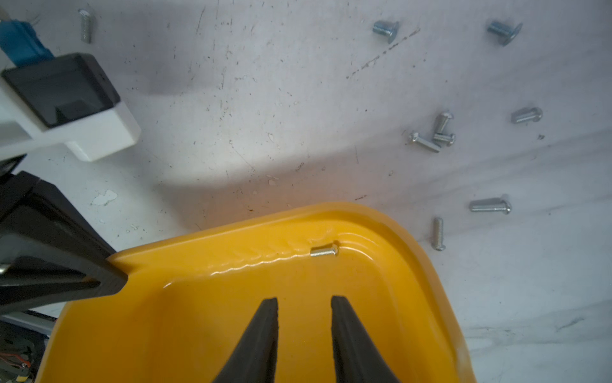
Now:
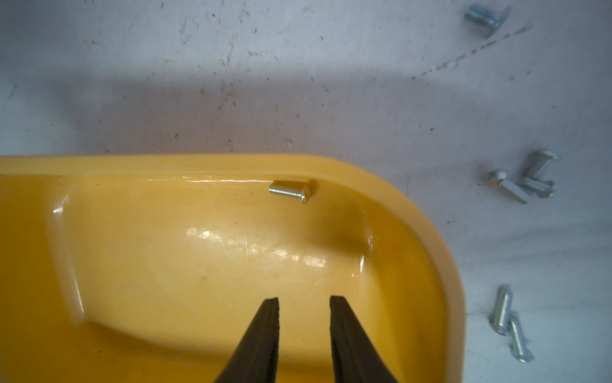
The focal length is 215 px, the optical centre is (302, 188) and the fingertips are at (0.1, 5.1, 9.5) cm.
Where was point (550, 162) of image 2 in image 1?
[448, 120]
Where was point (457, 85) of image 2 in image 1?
[377, 77]
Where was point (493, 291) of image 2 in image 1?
[430, 221]
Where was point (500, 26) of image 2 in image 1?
[396, 34]
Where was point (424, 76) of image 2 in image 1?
[354, 75]
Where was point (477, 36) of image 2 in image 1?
[384, 42]
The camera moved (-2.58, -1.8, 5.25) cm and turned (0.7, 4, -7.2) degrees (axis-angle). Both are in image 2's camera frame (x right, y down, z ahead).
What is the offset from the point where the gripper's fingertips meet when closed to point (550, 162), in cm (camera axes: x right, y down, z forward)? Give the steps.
Same point in image 1: (448, 120)
Lens distortion: small
Without the rotation = (448, 120) rotated by (-0.7, -4, 7.2) degrees = (433, 143)
Parallax in x = 433 - 550 = -117 px
Pixels from centre = 433 - 302 = 131 px
Depth = (focal length * move right - pixels from centre * move ahead) / parallax = (215 * (-2.58) - 131 * 5.25) / (-117) = (-554.7 - 687.75) / (-117) = -1242.45 / (-117) = 10.6 cm
Right of the camera = (x - centre x) * depth / focal length = (550 - 302) * 10.6 / 215 = 12.2 cm
Down from the camera = (y - centre y) * depth / focal length = (162 - 188) * 10.6 / 215 = -1.3 cm
From the fingertips = (right, down, depth) - fingertips = (12.2, -1.3, 10.6) - (0.1, 5.1, 9.5) = (12.1, -6.4, 1.1) cm
Would the fingertips close on that exact spot? no
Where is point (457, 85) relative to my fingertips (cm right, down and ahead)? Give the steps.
Same point in image 1: (377, 77)
Lens distortion: small
Without the rotation = (377, 77) rotated by (-0.7, -4, 7.2) degrees = (373, 92)
Parallax in x = 373 - 457 = -84 px
Pixels from centre = 373 - 302 = 71 px
Depth = (focal length * move right - pixels from centre * move ahead) / parallax = (215 * (-2.58) - 71 * 5.25) / (-84) = (-554.7 - 372.75) / (-84) = -927.45 / (-84) = 11.0 cm
Right of the camera ~ 8.0 cm
Down from the camera ~ -4.9 cm
From the fingertips = (right, down, depth) - fingertips = (8.0, -4.9, 11.0) - (0.1, 5.1, 9.5) = (7.9, -10.0, 1.5) cm
Would the fingertips close on that exact spot? no
